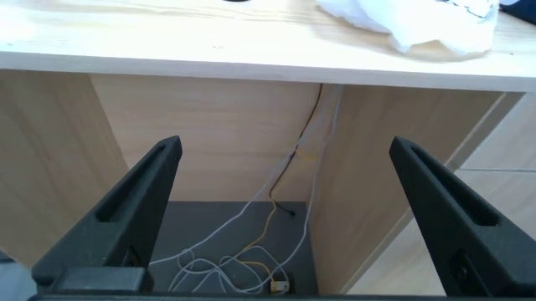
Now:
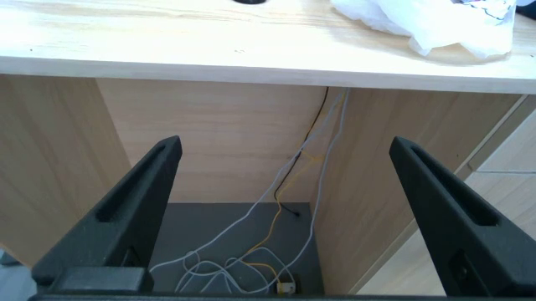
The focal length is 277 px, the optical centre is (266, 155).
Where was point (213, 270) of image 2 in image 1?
[208, 268]
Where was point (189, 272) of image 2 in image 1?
[183, 270]
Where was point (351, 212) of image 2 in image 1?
[343, 211]
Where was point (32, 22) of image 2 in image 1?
[16, 17]
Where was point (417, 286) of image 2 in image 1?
[408, 284]
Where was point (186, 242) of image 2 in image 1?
[181, 239]
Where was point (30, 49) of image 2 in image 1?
[12, 43]
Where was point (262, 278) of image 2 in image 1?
[256, 276]
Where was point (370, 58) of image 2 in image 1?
[350, 54]
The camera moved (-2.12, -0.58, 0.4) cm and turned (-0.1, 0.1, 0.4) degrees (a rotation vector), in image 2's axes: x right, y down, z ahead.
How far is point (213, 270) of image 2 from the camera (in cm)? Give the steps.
Same point in image 1: (208, 268)
Lens distortion: small
Without the rotation = (208, 268) rotated by (0.1, -0.1, -0.4) degrees = (208, 268)
Disparity in x = 208 - 213 = -5 px, too small to triangulate
Estimated depth ~ 99.6 cm
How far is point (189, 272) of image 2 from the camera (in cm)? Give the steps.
Same point in image 1: (183, 270)
Lens distortion: small
Without the rotation = (183, 270) rotated by (0.1, -0.1, -0.4) degrees = (183, 270)
Disparity in x = 183 - 189 = -6 px, too small to triangulate
Estimated depth ~ 98.5 cm
